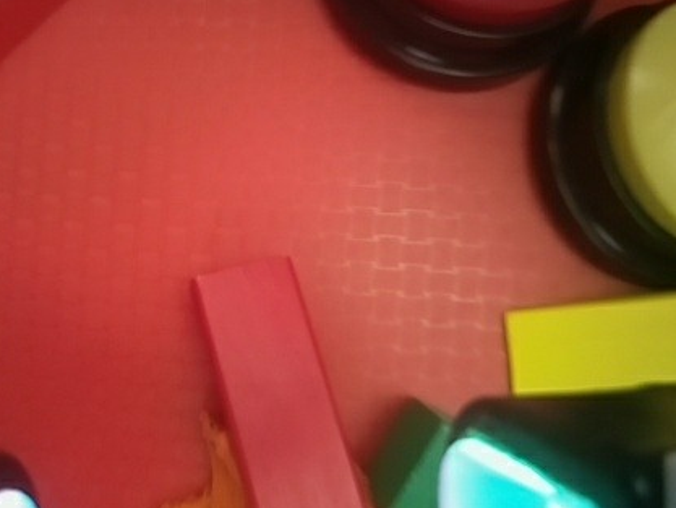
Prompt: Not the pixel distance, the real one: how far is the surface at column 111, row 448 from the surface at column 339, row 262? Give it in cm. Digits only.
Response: 9.0

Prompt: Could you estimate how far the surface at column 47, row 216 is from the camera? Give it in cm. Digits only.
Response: 15.4

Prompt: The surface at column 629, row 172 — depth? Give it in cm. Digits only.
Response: 14.6

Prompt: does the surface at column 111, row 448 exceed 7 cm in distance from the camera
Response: Yes

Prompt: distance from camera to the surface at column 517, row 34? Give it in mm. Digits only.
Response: 152

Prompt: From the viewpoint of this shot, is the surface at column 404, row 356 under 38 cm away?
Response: Yes

